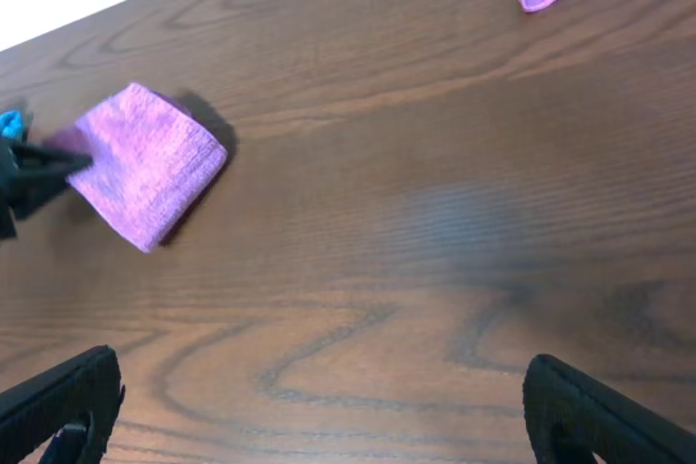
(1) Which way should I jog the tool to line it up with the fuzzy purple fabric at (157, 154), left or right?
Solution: Left.
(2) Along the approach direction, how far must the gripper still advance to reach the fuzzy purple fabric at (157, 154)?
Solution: Roughly 0.307 m.
